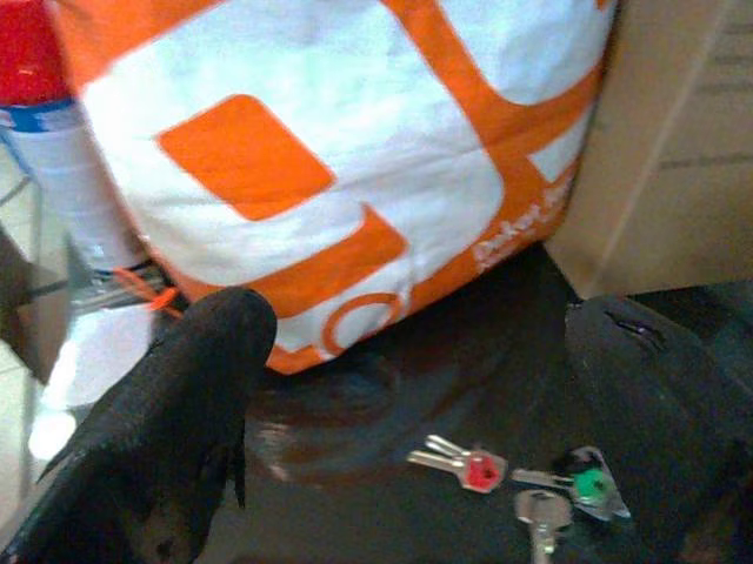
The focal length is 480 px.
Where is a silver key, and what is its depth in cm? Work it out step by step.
Pixel: (479, 469)
Opposite edges: (416, 450), (503, 479)
Span in pixels = √((503 - 416)² + (479 - 450)²) = 92 px
True span ≈ 5.1 cm
Distance = focal length × true span / span in pixels = 480 × 5.1 / 92 = 26.6 cm
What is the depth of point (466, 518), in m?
0.257
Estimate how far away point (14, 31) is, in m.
0.244
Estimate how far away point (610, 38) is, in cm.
28.9
